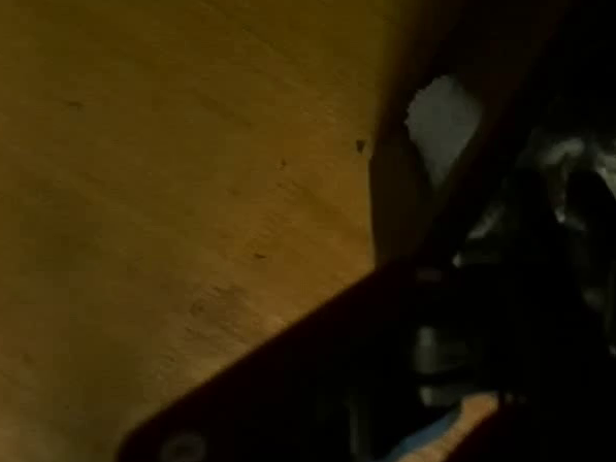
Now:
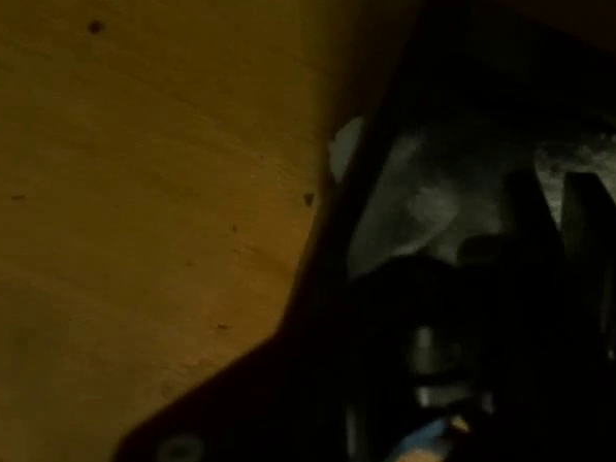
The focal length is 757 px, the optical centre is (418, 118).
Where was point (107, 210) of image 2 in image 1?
[162, 129]
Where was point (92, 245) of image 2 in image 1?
[142, 161]
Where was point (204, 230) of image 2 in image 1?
[254, 161]
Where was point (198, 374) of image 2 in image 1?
[229, 298]
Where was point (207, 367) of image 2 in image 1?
[238, 292]
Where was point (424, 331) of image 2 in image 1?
on the gripper
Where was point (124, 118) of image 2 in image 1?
[190, 40]
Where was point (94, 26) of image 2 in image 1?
out of view
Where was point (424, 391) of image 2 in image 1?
on the gripper
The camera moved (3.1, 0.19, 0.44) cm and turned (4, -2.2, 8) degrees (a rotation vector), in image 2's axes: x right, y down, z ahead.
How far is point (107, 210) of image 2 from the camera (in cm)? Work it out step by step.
In image 1: (162, 129)
Lens distortion: small
Without the rotation = (162, 129) rotated by (-4, 2.2, -8) degrees = (200, 215)
Parallax in x = 200 − 107 = 93 px
Pixels from centre = 200 − 418 = -218 px
Depth = (focal length × move right − pixels from centre × move ahead) / parallax = (757 × 3.1 − (-218) × 0.44) / 93 = (2346.7 − (-95.92)) / 93 = 2442.62 / 93 = 26.3 cm
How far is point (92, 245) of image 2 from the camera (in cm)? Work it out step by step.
In image 1: (142, 161)
Lens distortion: small
Without the rotation = (142, 161) rotated by (-4, 2.2, -8) degrees = (185, 249)
Parallax in x = 185 − 92 = 93 px
Pixels from centre = 185 − 418 = -233 px
Depth = (focal length × move right − pixels from centre × move ahead) / parallax = (757 × 3.1 − (-233) × 0.44) / 93 = (2346.7 − (-102.52)) / 93 = 2449.22 / 93 = 26.3 cm
